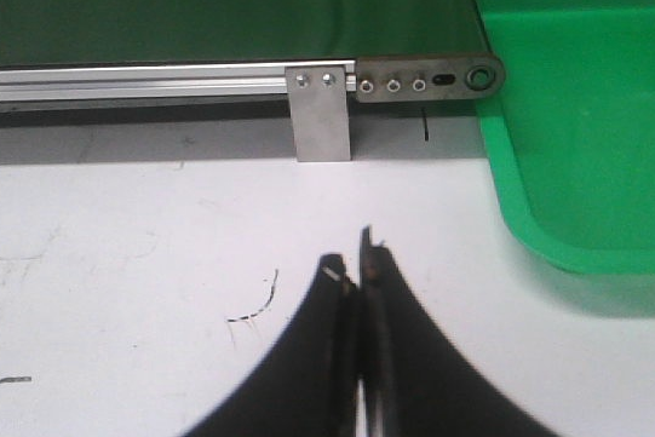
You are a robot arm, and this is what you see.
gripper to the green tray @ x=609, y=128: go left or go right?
right
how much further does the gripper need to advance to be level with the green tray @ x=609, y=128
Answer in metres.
0.253 metres
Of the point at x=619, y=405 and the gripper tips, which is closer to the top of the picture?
the gripper tips
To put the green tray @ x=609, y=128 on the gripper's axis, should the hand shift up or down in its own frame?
down
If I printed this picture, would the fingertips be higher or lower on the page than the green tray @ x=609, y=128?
lower
